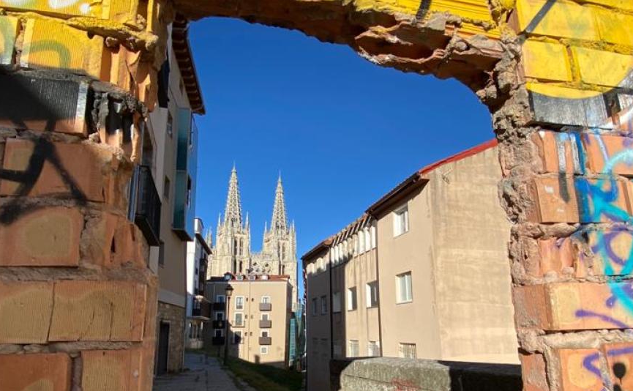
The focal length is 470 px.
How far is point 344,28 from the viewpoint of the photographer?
2497 millimetres

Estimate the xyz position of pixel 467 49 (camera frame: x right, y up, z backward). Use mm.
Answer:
(790, 764, -2544)

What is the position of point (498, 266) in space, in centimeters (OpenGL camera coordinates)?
(579, -227, -1522)

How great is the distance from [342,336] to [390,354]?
560 centimetres

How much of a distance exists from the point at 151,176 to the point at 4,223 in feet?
38.1

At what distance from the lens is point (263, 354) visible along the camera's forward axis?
54239 millimetres

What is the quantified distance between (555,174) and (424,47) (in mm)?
939

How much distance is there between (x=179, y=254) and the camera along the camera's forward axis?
20013mm

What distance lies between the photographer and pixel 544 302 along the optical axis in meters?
2.24

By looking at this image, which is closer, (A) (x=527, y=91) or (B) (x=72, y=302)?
(B) (x=72, y=302)

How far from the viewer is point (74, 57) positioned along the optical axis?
1.94 metres

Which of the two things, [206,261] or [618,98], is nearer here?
[618,98]

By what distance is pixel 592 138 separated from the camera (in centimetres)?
254

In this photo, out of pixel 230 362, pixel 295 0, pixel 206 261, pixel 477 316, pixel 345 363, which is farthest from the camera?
pixel 206 261

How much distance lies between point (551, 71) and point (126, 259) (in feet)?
7.65

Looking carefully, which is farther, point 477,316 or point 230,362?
point 230,362

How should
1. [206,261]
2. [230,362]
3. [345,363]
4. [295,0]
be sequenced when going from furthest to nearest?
1. [206,261]
2. [230,362]
3. [345,363]
4. [295,0]

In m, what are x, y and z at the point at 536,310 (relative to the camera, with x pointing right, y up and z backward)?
(1.05, -0.55, -2.28)

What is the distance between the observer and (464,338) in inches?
562

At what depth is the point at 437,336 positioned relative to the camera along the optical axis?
14.3 metres

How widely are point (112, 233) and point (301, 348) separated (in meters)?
46.5

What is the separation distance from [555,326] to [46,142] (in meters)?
2.32

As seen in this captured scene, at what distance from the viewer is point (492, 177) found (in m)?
16.2
